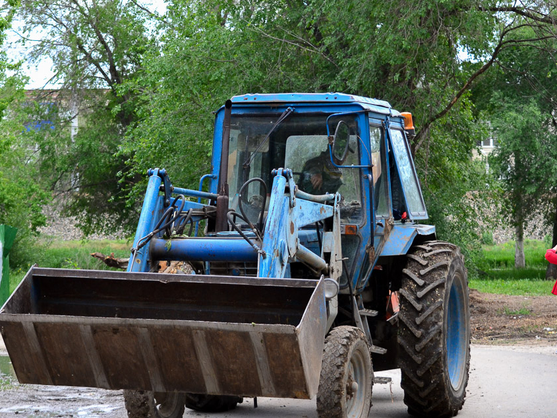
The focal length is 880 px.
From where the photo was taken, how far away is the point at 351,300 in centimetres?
788

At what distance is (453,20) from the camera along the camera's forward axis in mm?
16360

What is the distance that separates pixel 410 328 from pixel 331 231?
1182 millimetres

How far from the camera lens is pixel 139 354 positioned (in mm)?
6047

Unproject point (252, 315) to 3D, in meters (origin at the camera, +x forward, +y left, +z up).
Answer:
(6.58, 0.20, -0.80)

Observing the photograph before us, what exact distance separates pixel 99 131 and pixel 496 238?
1456 inches

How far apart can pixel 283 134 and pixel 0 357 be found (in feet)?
26.2

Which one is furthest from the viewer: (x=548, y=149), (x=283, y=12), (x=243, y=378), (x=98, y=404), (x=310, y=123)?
(x=548, y=149)

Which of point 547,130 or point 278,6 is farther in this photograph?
point 547,130

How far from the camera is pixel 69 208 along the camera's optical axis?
121 ft

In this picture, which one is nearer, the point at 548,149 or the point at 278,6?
the point at 278,6

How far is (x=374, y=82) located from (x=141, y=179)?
657 inches

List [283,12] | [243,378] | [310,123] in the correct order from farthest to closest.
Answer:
[283,12] → [310,123] → [243,378]

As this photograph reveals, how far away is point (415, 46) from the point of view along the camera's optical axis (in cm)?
1625

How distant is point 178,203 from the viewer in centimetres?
735

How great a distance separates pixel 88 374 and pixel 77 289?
92 cm

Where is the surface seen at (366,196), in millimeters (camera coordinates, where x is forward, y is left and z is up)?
(8127, -814, 118)

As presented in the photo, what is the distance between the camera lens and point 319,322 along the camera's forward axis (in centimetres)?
627

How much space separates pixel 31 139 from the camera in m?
35.7

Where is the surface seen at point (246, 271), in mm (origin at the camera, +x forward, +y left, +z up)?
(7383, 267, -531)

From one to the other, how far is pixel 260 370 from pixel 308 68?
13365 mm

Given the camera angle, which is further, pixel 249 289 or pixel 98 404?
pixel 98 404

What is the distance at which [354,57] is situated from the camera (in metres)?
17.0
